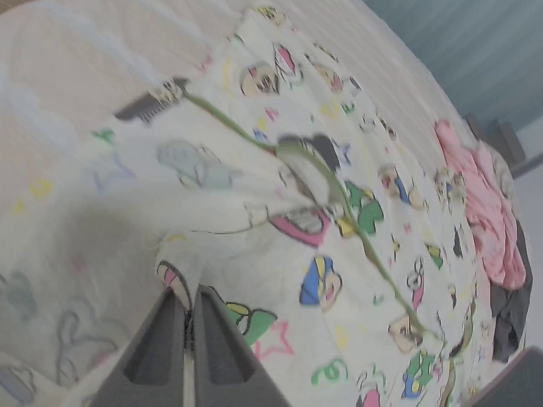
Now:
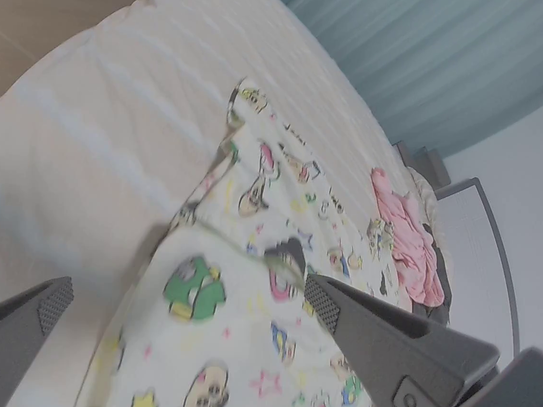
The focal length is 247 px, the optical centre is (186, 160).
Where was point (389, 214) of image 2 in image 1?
[459, 167]
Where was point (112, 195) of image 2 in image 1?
[88, 60]
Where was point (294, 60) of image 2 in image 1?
[329, 5]
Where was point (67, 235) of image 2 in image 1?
[33, 83]
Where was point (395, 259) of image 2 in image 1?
[469, 221]
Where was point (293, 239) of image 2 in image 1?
[320, 136]
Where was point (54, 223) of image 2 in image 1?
[24, 74]
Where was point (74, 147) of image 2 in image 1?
[60, 27]
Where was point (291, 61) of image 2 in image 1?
[326, 4]
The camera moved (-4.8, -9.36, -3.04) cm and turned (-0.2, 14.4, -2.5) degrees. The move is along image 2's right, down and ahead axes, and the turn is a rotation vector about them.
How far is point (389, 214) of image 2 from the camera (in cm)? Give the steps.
Same point in image 1: (459, 167)
Lens distortion: too large to triangulate
Depth by eye: about 47.0 cm
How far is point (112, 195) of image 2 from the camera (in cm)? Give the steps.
Same point in image 1: (88, 60)
Lens distortion: too large to triangulate
Depth by eye: about 16.0 cm
